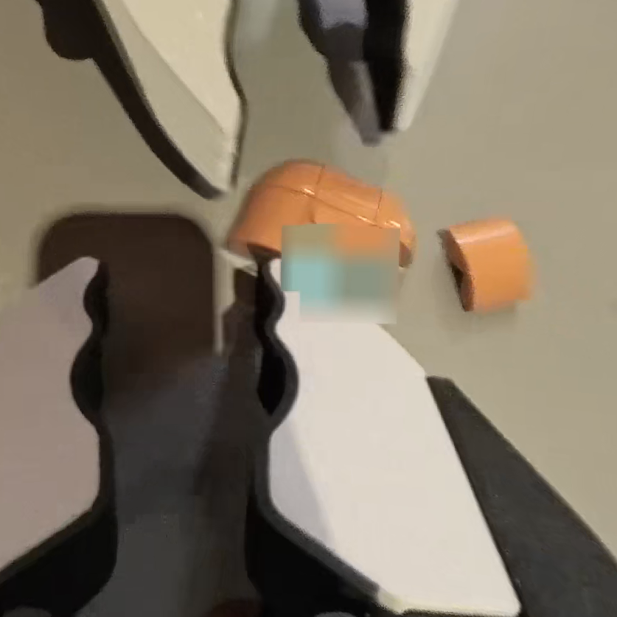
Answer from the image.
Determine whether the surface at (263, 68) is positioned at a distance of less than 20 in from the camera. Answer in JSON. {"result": true}
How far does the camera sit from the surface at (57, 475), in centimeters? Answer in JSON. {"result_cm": 7.1}
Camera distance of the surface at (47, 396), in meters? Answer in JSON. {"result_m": 0.082}
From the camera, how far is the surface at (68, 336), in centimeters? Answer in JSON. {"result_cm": 9.4}
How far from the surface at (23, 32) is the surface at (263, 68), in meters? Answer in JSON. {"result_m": 0.070}
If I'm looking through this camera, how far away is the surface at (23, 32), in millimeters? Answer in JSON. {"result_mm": 156}
